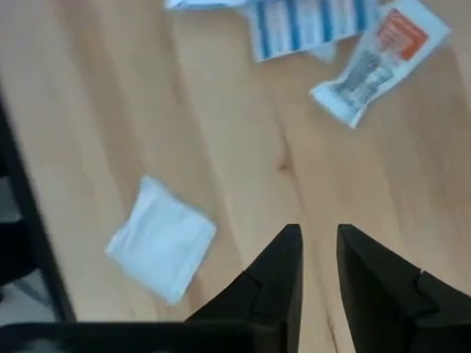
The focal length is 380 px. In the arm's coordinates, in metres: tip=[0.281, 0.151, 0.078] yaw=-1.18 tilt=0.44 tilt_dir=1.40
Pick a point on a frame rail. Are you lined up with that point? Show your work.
Frame rail: pixel (20, 180)
Where the gripper would land: (374, 197)
Offset right in the picture ≈ -0.241 m
Offset up in the picture ≈ -0.002 m
Picture right, in the arm's axes = (cos(yaw), sin(yaw)) = (cos(-1.18), sin(-1.18)) = (0.381, -0.925)
Picture up, in the arm's axes = (-sin(yaw), cos(yaw)) = (0.925, 0.381)
Move = offset right × picture right + offset up × picture up = -0.241 × (0.381, -0.925) + (-0.002) × (0.925, 0.381) = (-0.094, 0.222) m
New position = tip + move = (0.281, 0.151) + (-0.094, 0.222) = (0.187, 0.373) m
Distance to move = √((-0.094)² + 0.222²) = 0.241 m
Lined up (within 0.02 m)? 0.241 ≥ 0.02, so no
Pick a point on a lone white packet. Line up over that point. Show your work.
Lone white packet: pixel (162, 238)
Where the gripper would land: (374, 197)
Offset right in the picture ≈ -0.125 m
Offset up in the picture ≈ -0.032 m
Picture right, in the arm's axes = (cos(yaw), sin(yaw)) = (cos(-1.18), sin(-1.18)) = (0.381, -0.925)
Picture up, in the arm's axes = (-sin(yaw), cos(yaw)) = (0.925, 0.381)
Move = offset right × picture right + offset up × picture up = -0.125 × (0.381, -0.925) + (-0.032) × (0.925, 0.381) = (-0.077, 0.103) m
New position = tip + move = (0.281, 0.151) + (-0.077, 0.103) = (0.204, 0.254) m
Distance to move = √((-0.077)² + 0.103²) = 0.129 m
Lined up already (within 0.02 m)? 0.129 ≥ 0.02, so no
